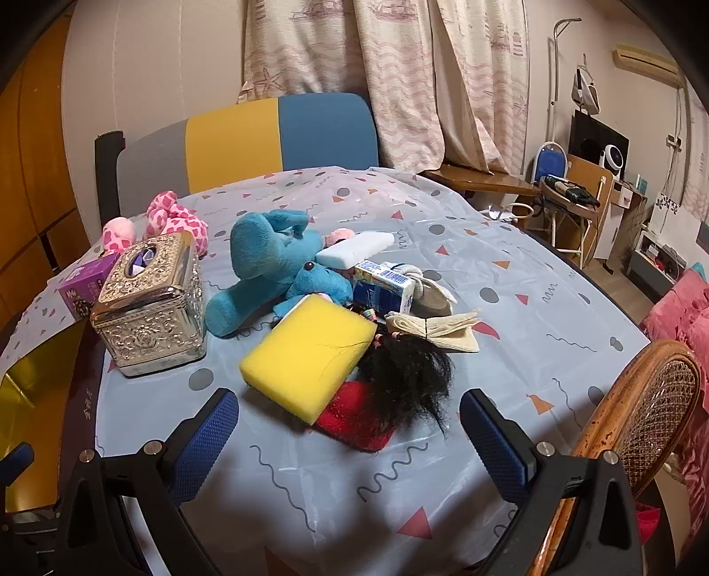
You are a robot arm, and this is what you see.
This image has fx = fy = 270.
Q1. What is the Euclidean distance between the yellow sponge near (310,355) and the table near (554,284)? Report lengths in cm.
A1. It comes to 43.3 cm.

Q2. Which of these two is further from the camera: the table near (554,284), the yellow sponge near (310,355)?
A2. I'd go with the table.

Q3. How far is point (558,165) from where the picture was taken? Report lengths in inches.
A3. 49.5 in from the camera.

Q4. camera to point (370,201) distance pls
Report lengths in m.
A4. Around 0.562 m.

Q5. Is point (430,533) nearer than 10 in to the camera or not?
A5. Yes

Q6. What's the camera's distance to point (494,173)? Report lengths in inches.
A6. 40.6 in, roughly.

